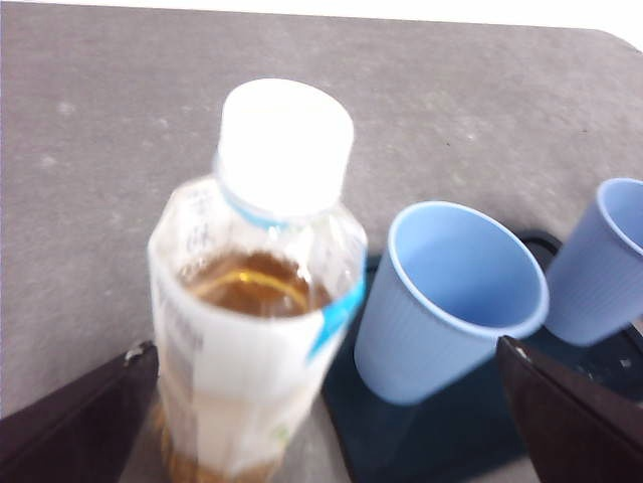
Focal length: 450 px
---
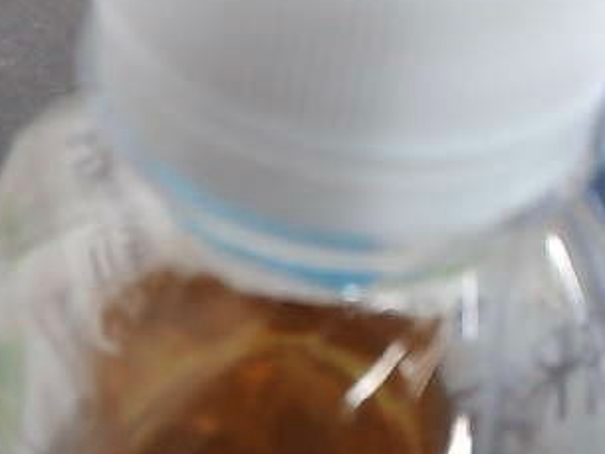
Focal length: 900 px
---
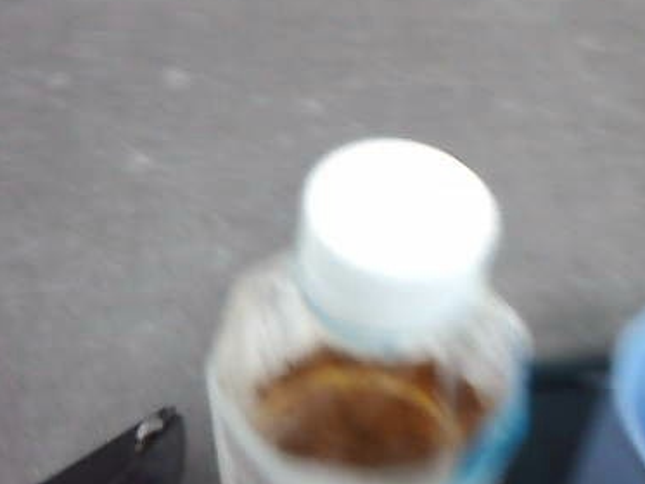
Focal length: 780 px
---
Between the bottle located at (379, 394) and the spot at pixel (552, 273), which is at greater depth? spot at pixel (552, 273)
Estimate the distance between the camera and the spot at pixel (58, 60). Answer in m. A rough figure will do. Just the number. 0.49
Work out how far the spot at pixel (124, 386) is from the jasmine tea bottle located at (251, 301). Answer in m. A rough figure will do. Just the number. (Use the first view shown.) 0.04
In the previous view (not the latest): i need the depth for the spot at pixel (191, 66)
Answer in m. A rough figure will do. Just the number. 0.32
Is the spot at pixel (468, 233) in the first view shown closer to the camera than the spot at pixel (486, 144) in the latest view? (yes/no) Yes.
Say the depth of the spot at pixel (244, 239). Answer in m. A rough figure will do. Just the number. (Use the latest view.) 0.40
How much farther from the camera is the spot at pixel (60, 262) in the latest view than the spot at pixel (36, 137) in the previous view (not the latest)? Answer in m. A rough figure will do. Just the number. 0.10
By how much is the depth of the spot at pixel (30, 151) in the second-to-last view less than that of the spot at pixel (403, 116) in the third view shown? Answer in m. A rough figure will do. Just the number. 0.18
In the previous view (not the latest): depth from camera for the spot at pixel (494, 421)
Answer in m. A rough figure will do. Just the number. 0.09
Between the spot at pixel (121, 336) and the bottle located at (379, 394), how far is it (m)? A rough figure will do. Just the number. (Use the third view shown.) 0.25
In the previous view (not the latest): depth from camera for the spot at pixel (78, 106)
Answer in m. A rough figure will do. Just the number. 0.30
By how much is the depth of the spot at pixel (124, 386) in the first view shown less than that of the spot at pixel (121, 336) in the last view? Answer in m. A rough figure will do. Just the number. 0.26
